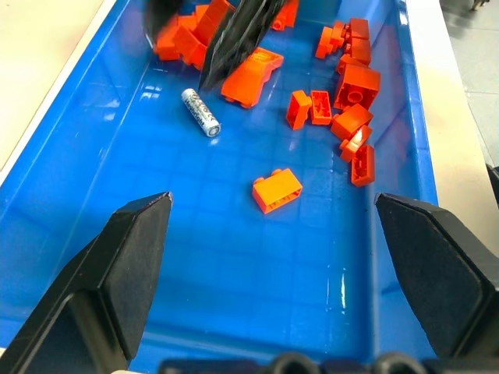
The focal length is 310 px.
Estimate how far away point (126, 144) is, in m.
0.235
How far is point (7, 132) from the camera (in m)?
0.231
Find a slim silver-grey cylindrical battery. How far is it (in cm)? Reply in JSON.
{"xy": [191, 99], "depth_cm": 24.4}
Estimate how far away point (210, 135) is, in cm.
24.1
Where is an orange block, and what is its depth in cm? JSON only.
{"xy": [274, 191], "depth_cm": 20.9}
